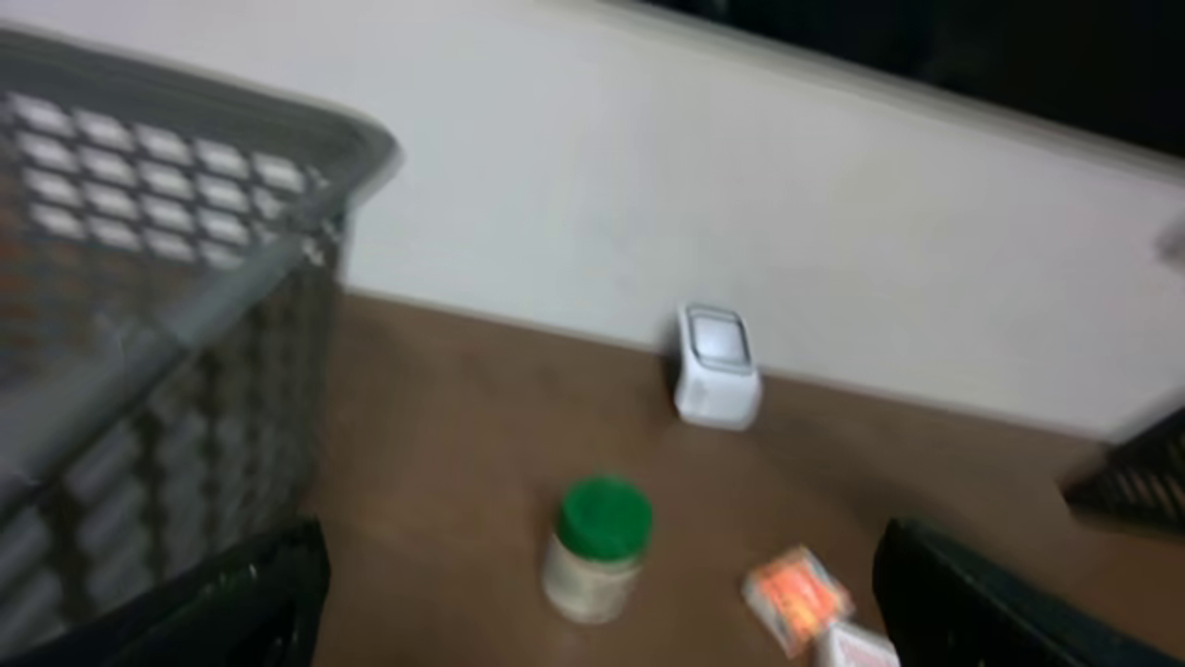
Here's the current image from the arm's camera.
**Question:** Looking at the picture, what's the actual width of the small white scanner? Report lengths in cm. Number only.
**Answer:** 8.7

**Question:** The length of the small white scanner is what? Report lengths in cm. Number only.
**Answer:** 13.5

